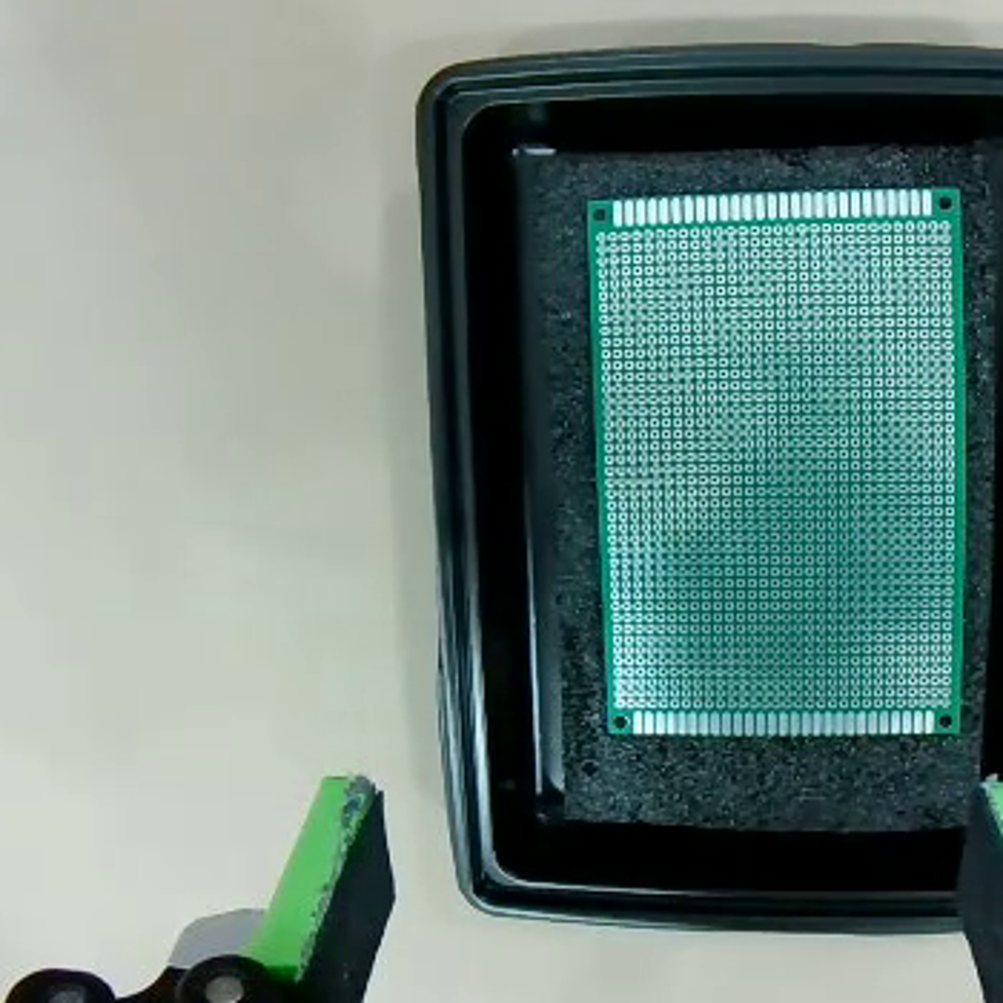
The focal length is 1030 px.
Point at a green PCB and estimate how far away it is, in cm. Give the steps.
Pixel: (778, 365)
Opposite edges: (774, 192), (784, 733)
Size in pixels = sqrt((784 - 774)^2 + (733 - 192)^2) = 541 px
Real size ≈ 11.9 cm
Distance = focal length * real size / size in pixels = 1030 * 11.9 / 541 = 22.7 cm
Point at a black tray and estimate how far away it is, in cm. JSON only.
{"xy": [531, 861], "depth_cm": 23.4}
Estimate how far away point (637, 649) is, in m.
0.23
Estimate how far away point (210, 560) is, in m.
0.26
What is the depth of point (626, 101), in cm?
19.9
